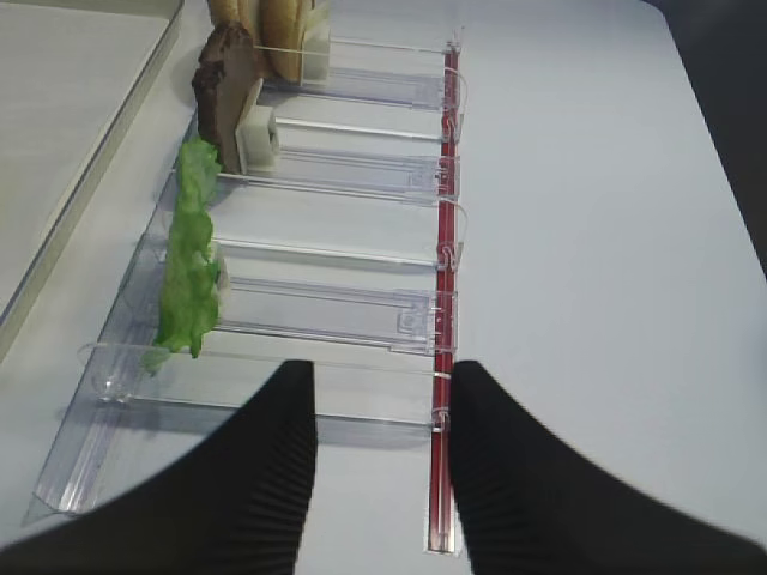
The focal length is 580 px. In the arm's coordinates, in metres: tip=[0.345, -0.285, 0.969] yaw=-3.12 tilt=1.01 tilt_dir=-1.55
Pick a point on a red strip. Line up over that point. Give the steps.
Red strip: pixel (440, 491)
Spot straight below the gripper: (378, 553)
Gap right in the image ≈ 0.030 m
Gap up in the image ≈ 0.027 m
Image right, in the arm's axes = (cos(yaw), sin(yaw)) = (cos(-3.12), sin(-3.12)) = (-1.000, -0.022)
Image up, in the arm's axes = (-sin(yaw), cos(yaw)) = (0.022, -1.000)
Move = gap right × image right + gap up × image up = 0.030 × (-1.000, -0.022) + 0.027 × (0.022, -1.000) = (-0.029, -0.028) m
New position = tip + move = (0.345, -0.285) + (-0.029, -0.028) = (0.316, -0.313) m
Length of the move = √((-0.029)² + (-0.028)²) = 0.040 m
Lined up before moving (within 0.02 m)? 0.040 ≥ 0.02, so no
